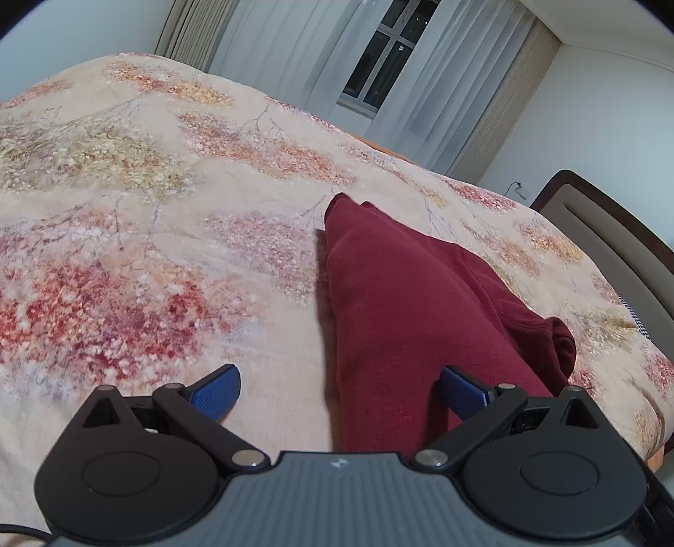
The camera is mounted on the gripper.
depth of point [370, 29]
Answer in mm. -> It's roughly 1843 millimetres from the lens.
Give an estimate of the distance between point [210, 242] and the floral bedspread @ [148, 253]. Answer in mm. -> About 55 millimetres.
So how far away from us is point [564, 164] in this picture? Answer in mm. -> Approximately 1745 millimetres.
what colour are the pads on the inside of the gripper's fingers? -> blue
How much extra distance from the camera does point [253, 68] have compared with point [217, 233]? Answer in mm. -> 1727 millimetres behind.
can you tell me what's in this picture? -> a black and grey gripper with open fingers is in front of a bed with a floral cover and a folded dark red garment on it, with a curtained window and a headboard behind.
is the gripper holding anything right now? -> no, it doesn't seem to be holding anything
